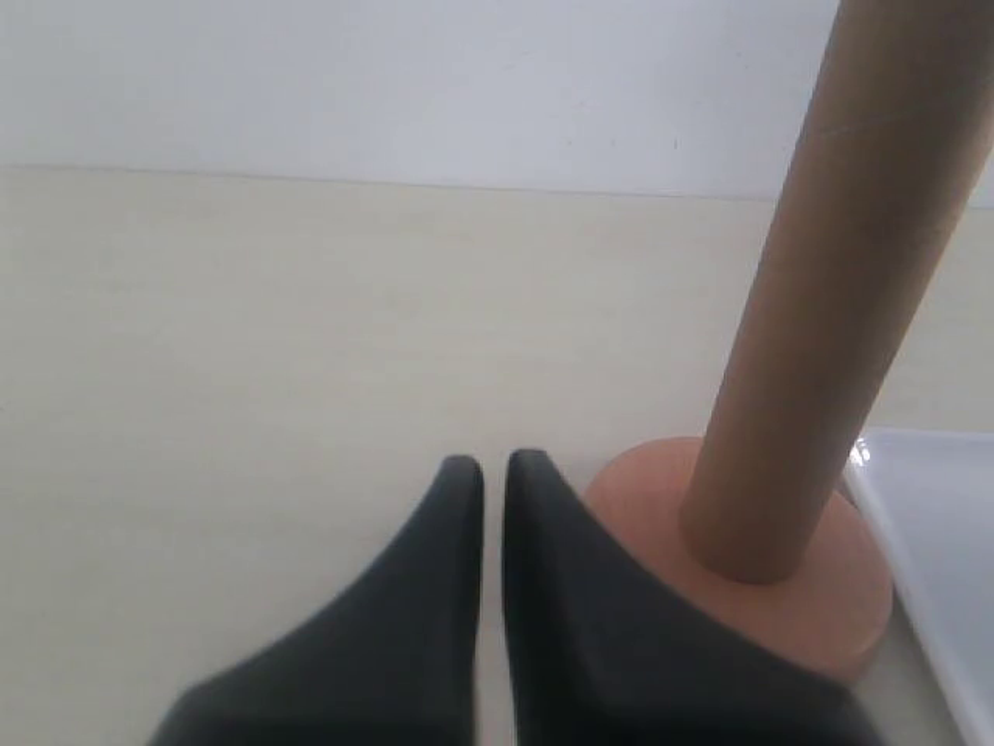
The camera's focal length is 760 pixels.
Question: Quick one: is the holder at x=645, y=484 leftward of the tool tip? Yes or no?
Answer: No.

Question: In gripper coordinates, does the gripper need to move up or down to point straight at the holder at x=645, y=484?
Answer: Down.

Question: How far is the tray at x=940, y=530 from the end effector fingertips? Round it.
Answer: 32 cm.

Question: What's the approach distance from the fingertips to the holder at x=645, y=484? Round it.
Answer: 20 cm.

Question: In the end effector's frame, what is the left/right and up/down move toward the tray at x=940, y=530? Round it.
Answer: Right 20 cm, then down 13 cm.

